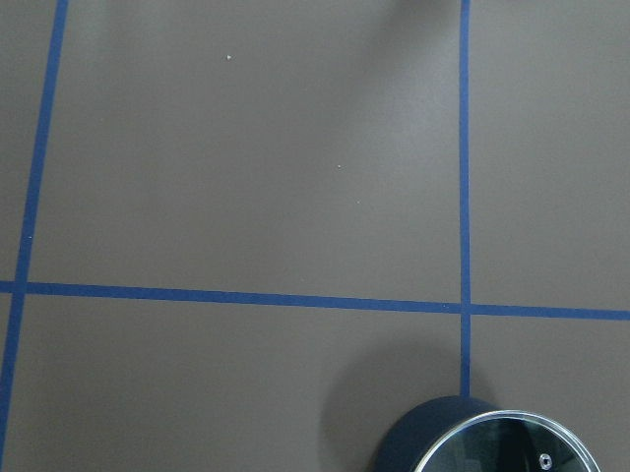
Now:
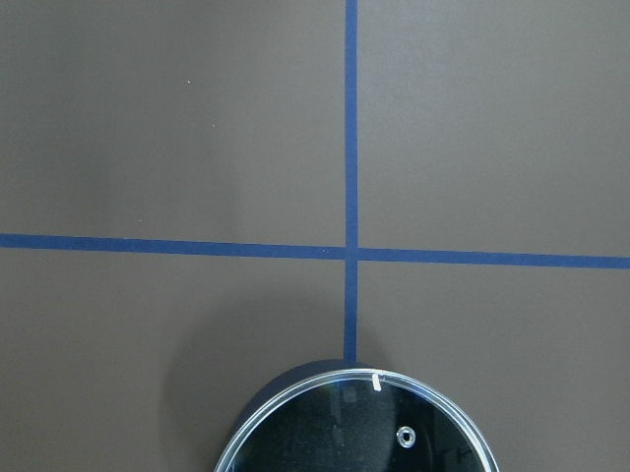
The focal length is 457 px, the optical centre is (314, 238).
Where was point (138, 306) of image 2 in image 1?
[301, 350]
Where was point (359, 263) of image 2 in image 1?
[472, 316]
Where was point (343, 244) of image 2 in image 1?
[458, 301]
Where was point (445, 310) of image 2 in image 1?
[537, 355]
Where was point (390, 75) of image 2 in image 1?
[493, 162]
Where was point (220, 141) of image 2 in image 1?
[363, 215]
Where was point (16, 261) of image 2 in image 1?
[205, 313]
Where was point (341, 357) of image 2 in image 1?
[457, 393]
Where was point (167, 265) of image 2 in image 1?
[323, 317]
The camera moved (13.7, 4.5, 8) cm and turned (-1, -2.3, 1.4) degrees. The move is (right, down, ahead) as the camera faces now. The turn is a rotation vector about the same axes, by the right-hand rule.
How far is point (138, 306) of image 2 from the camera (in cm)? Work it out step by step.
In image 1: (301, 350)
Lens distortion: small
Without the rotation = (301, 350) rotated by (1, 2.3, -1.4) degrees = (322, 342)
Disparity in x = 322 - 138 = 184 px
Pixels from centre = 322 - 314 = 8 px
Depth = (focal length * move right - pixels from centre * move ahead) / disparity = (457 * 13.7 - 8 * 8) / 184 = (6260.9 - 64) / 184 = 6196.9 / 184 = 33.7 cm
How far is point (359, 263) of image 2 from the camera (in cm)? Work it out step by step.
In image 1: (472, 316)
Lens distortion: small
Without the rotation = (472, 316) rotated by (1, 2.3, -1.4) degrees = (494, 305)
Disparity in x = 494 - 359 = 135 px
Pixels from centre = 494 - 314 = 180 px
Depth = (focal length * move right - pixels from centre * move ahead) / disparity = (457 * 13.7 - 180 * 8) / 135 = (6260.9 - 1440) / 135 = 4820.9 / 135 = 35.7 cm
